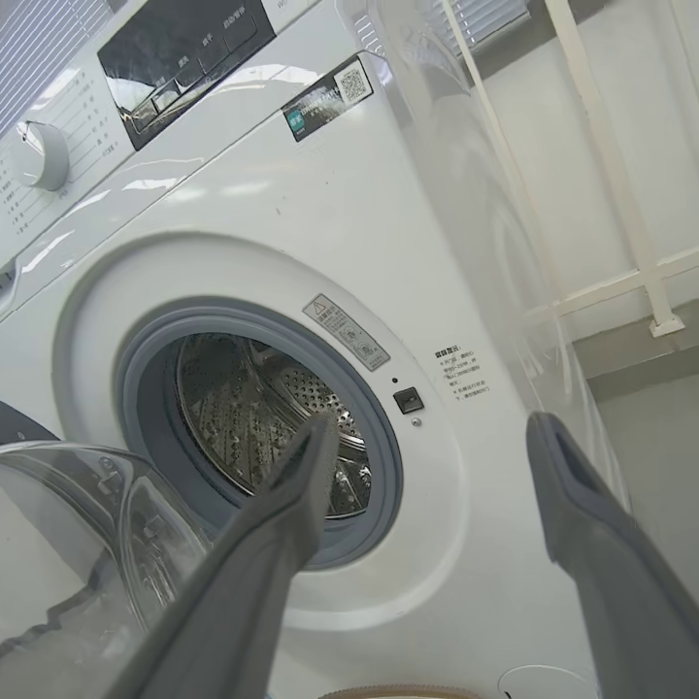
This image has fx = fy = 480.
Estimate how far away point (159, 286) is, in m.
0.42
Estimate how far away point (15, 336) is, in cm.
49.0
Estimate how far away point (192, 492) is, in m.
0.55
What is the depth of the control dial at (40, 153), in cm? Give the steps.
Real size: about 5.5 cm
Endpoints: (34, 188), (46, 123)
Size in pixels = sqrt((46 - 34)^2 + (188 - 123)^2) = 66 px
Depth = focal length * real size / size in pixels = 480 * 5.5 / 66 = 40.0 cm
